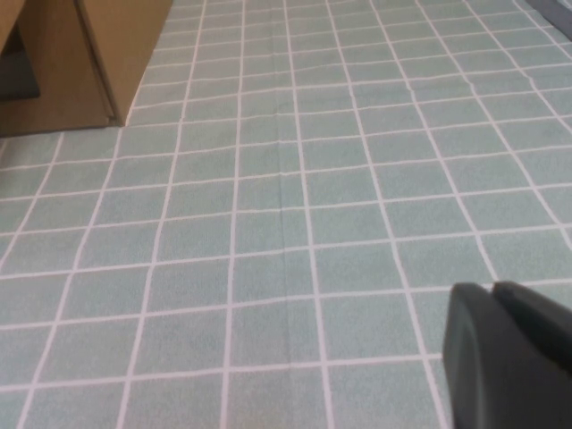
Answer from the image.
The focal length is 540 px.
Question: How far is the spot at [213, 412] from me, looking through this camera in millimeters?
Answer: 245

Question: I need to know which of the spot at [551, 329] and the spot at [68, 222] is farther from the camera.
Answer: spot at [68, 222]

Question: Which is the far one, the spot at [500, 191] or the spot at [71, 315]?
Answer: spot at [500, 191]

